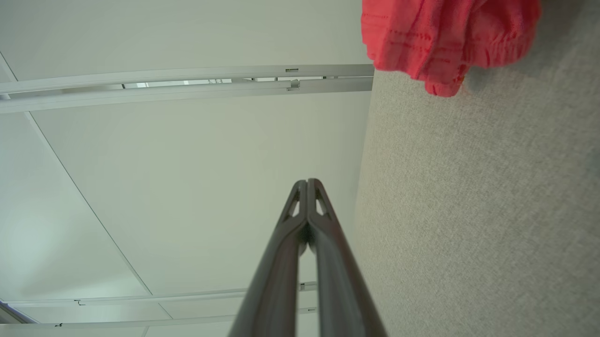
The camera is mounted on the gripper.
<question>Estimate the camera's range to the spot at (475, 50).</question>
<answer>It's about 0.111 m away.</answer>
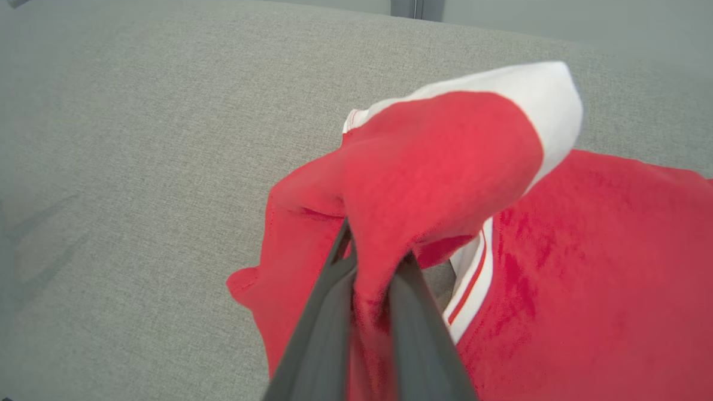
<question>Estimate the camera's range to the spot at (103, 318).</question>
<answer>It's about 0.245 m away.</answer>
